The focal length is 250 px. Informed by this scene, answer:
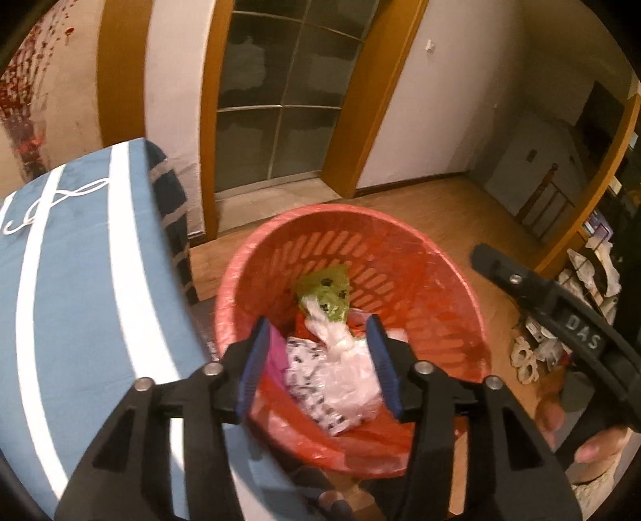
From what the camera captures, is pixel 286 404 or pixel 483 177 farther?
pixel 483 177

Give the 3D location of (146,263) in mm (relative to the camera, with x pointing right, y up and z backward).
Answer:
(-143, -1, -167)

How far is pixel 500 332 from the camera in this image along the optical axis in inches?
49.75

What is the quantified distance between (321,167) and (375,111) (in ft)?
2.02

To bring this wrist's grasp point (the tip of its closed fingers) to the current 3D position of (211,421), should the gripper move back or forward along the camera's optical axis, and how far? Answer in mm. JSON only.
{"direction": "back", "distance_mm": 78}

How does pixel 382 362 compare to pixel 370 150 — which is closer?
pixel 382 362

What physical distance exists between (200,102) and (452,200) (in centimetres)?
244.4

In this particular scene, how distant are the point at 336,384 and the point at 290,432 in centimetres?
16.1

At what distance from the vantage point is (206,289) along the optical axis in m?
1.00

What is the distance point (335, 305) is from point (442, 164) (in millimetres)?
2632

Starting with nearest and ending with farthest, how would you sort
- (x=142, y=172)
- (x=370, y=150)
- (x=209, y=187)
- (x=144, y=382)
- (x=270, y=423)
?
(x=144, y=382) < (x=270, y=423) < (x=142, y=172) < (x=209, y=187) < (x=370, y=150)

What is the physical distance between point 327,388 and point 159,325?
21.4 cm

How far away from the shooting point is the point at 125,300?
0.14 m

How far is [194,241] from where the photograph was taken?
3.557 ft

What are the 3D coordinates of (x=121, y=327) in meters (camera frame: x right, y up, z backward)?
(-0.140, -0.046, -0.128)

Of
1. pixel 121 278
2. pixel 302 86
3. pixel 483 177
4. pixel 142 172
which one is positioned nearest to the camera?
pixel 121 278

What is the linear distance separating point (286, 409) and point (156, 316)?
0.11 meters

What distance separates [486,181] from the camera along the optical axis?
3341 millimetres

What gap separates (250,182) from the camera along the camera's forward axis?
1.43 m

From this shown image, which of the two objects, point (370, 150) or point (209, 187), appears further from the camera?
point (370, 150)

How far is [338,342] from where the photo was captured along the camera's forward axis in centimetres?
31.0

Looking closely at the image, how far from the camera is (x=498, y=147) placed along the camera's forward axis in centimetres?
290.7

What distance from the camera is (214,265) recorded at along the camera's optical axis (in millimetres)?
1086

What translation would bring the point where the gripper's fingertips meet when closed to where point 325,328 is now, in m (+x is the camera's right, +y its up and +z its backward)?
(0.008, -0.054, -0.195)

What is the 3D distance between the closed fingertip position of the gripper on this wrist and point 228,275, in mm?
100

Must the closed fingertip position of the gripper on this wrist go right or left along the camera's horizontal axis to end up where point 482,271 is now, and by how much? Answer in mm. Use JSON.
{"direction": "right", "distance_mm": 100}

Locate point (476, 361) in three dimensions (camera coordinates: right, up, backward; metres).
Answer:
(0.166, -0.104, -0.207)
